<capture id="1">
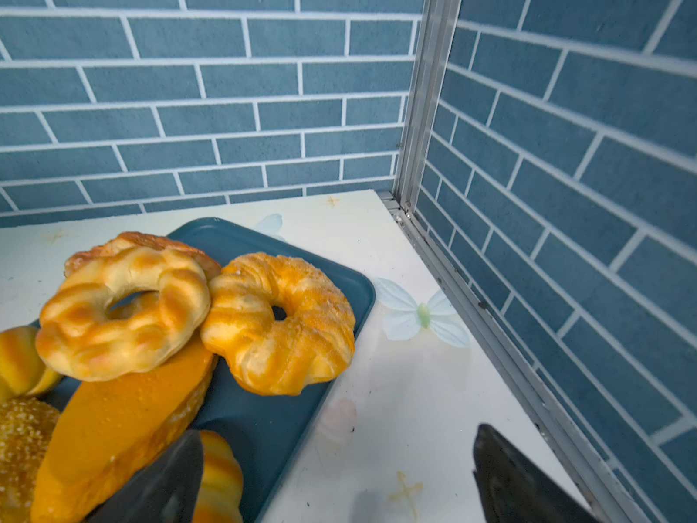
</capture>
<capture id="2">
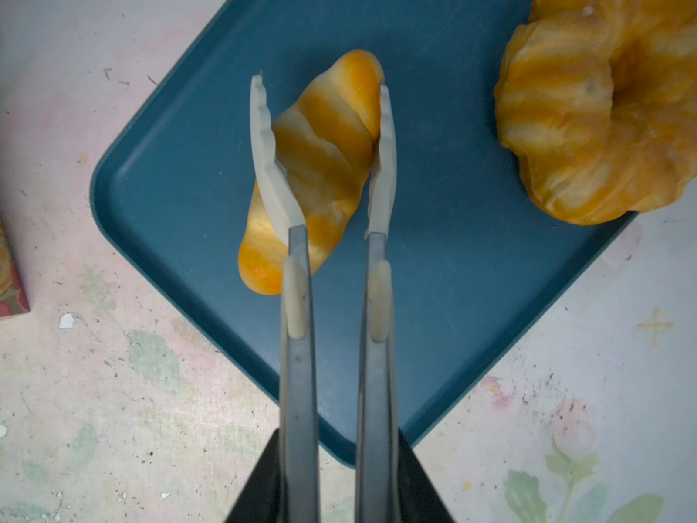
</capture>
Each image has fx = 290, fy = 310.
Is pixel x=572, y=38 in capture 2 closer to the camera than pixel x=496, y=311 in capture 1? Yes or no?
yes
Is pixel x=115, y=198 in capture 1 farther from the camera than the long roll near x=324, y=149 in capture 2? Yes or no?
yes
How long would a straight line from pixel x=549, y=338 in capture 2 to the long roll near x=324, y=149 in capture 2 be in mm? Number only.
201
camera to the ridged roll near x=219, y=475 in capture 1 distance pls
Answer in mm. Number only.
164
